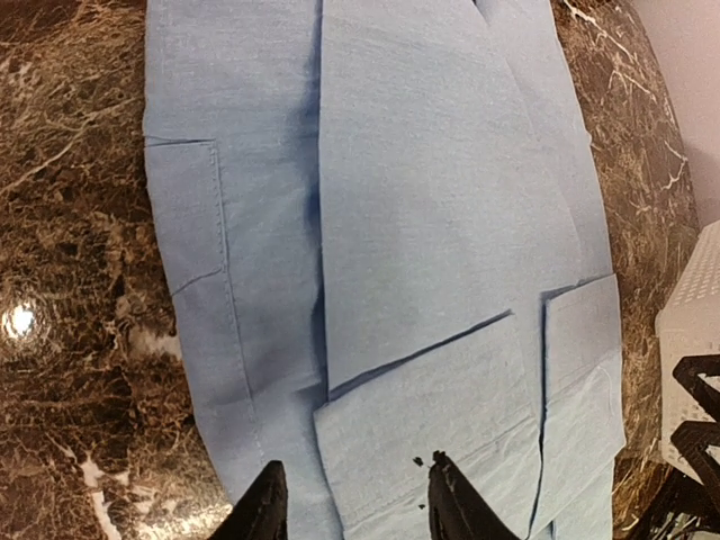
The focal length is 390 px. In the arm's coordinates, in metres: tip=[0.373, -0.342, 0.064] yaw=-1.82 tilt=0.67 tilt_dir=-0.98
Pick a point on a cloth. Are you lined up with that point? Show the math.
Cloth: pixel (374, 188)
Spot straight below the gripper: (302, 428)
Error right in the image ≈ 0.029 m
Error up in the image ≈ 0.089 m
Image right, in the arm's axes = (cos(yaw), sin(yaw)) = (cos(-1.82), sin(-1.82)) = (-0.247, -0.969)
Image up, in the arm's axes = (-sin(yaw), cos(yaw)) = (0.969, -0.247)
Move = error right × image right + error up × image up = 0.029 × (-0.247, -0.969) + 0.089 × (0.969, -0.247) = (0.079, -0.050) m
New position = tip + move = (0.373, -0.342) + (0.079, -0.050) = (0.452, -0.392) m
Length of the move = √(0.079² + (-0.050)²) = 0.093 m
Lined up (within 0.02 m)? 0.093 ≥ 0.02, so no
